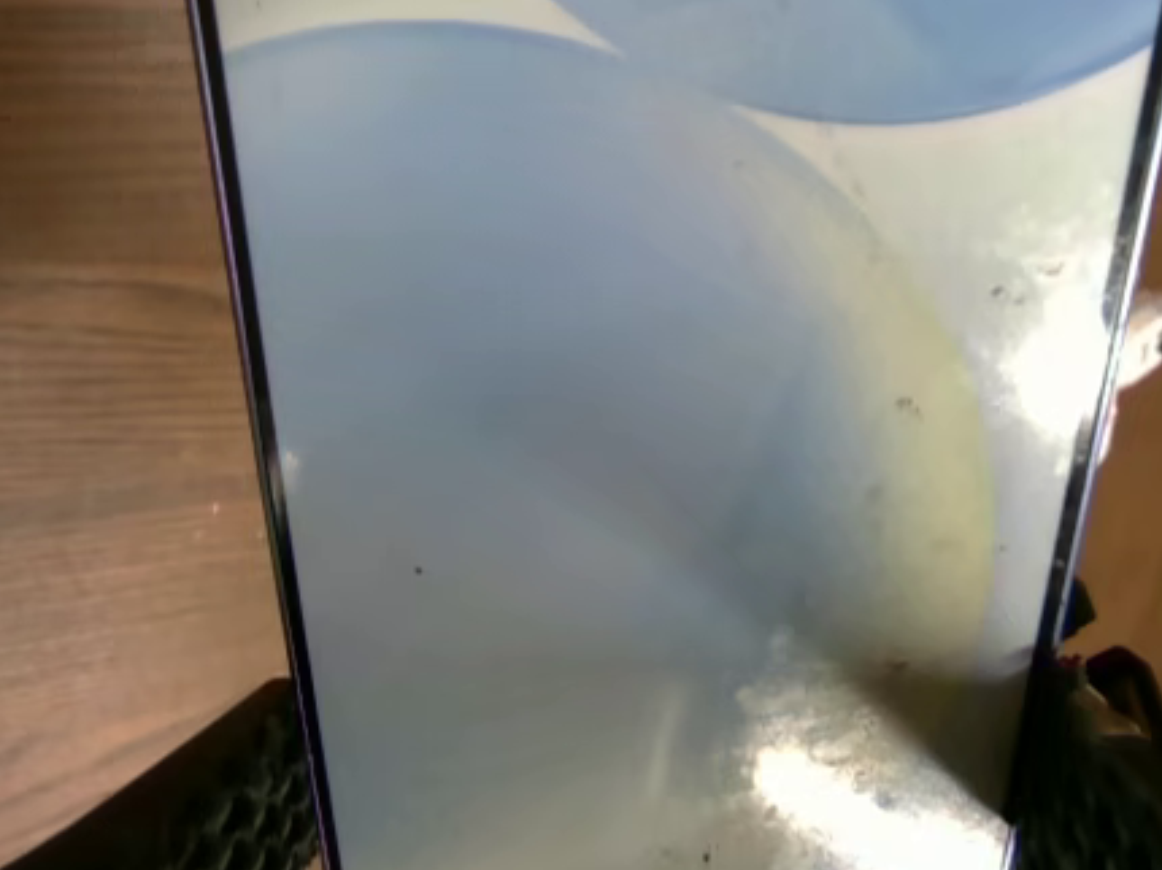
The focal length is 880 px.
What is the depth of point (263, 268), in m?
0.071
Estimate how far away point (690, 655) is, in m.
0.085
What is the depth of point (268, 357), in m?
0.073
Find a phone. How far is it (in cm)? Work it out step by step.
Location: (682, 198)
Endpoints: (255, 418), (1101, 418)
Apparent span = 1101 − 255 = 846 px
Actual span ≈ 7.3 cm
Distance = focal length × actual span / apparent span = 880 × 7.3 / 846 = 7.6 cm
